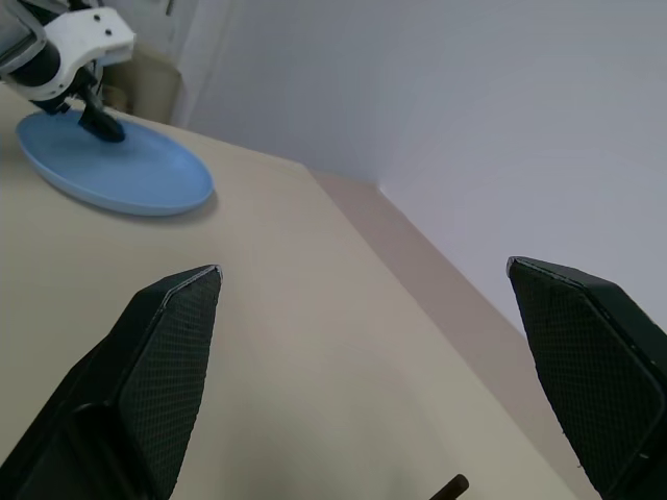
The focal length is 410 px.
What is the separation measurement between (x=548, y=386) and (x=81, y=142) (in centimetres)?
49.6

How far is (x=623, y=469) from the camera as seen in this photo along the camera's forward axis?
6.3 centimetres

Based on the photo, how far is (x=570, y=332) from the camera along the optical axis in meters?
0.075

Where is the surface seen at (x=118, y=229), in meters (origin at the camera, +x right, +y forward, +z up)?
(-0.192, 0.374, 0.019)

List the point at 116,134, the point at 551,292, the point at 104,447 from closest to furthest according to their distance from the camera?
the point at 104,447, the point at 551,292, the point at 116,134

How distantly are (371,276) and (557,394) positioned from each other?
46.4cm

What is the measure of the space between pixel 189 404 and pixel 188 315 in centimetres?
1.7

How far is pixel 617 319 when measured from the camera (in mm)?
66

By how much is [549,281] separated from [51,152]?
0.455 meters

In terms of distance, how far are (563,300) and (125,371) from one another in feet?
0.250

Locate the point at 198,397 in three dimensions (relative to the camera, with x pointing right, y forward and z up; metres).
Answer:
(-0.027, 0.085, -0.031)

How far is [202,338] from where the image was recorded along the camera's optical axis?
89 mm

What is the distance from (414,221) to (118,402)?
2.446ft

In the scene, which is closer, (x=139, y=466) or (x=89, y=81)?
(x=139, y=466)

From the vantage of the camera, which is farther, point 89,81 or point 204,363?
point 89,81

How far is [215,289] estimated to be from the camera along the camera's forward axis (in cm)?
9.9

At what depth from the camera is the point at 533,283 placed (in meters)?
0.089

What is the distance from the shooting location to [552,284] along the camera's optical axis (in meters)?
0.081

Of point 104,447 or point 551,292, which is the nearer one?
point 104,447

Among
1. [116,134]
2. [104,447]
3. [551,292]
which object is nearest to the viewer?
[104,447]

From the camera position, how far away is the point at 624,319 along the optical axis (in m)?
0.066

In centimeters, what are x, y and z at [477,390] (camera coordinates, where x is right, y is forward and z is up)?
(16.0, 43.9, -15.0)

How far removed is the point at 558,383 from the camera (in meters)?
0.080
